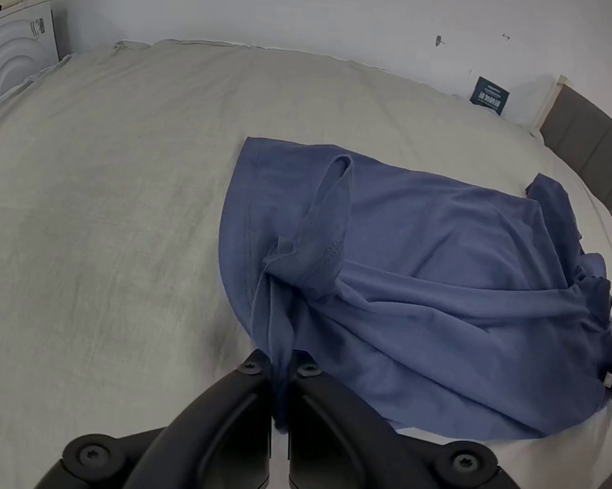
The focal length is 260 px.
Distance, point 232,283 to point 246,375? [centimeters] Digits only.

9.4

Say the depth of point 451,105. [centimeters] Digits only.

62.3

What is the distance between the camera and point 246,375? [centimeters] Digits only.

8.4

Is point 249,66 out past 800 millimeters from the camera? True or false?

False.

